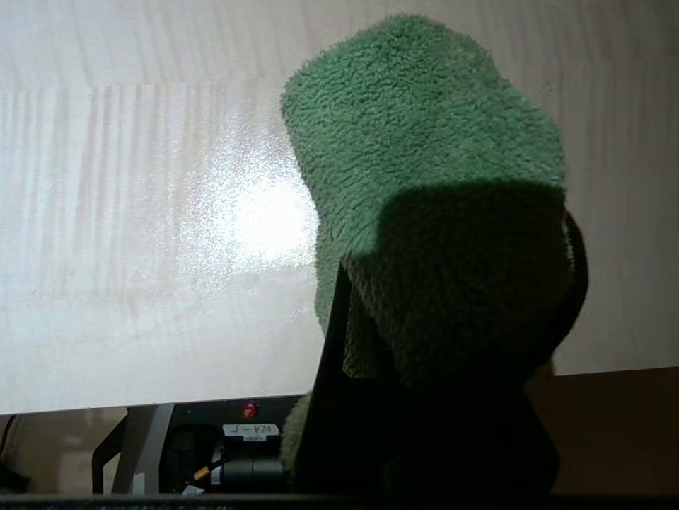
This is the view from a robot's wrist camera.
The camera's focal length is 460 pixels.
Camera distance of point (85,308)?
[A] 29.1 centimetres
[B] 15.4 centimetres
A
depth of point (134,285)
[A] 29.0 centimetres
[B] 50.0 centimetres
A
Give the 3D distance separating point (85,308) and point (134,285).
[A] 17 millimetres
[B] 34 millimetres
B
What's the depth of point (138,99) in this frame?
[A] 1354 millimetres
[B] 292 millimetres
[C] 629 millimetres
B
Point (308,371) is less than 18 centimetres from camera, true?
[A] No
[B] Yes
A
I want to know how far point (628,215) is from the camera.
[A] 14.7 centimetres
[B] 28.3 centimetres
B
